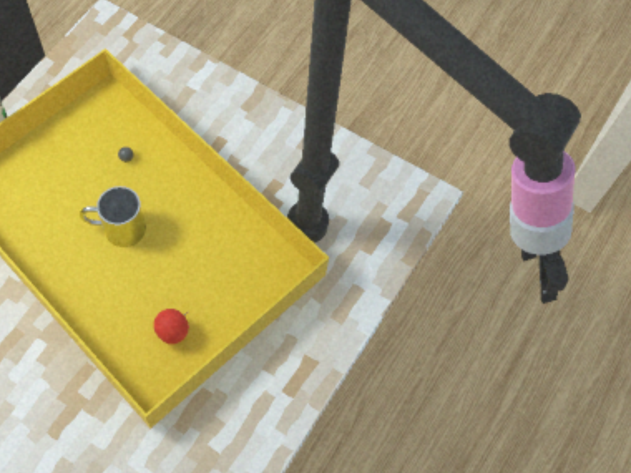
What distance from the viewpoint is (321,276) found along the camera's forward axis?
1.482m

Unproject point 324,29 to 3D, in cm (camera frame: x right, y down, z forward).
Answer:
(1.0, -25.0, 103.4)

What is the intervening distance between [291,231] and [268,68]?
3.690 feet

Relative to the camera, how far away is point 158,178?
5.116 ft

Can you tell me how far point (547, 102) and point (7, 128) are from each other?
3.252 ft

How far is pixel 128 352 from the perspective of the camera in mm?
1408

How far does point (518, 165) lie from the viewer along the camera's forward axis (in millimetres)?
1055

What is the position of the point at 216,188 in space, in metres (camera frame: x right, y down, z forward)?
(-0.182, -0.089, 1.559)

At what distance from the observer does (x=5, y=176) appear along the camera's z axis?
1.539m

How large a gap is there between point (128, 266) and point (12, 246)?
21.5cm

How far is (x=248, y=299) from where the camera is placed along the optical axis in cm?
146.6

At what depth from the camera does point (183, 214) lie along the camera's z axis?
1530mm

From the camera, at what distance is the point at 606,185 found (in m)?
2.218

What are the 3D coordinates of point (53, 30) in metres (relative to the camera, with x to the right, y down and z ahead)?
(-0.786, -0.621, 2.500)

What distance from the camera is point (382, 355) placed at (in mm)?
2124

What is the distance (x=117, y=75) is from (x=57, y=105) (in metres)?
0.131

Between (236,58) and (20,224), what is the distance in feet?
3.793
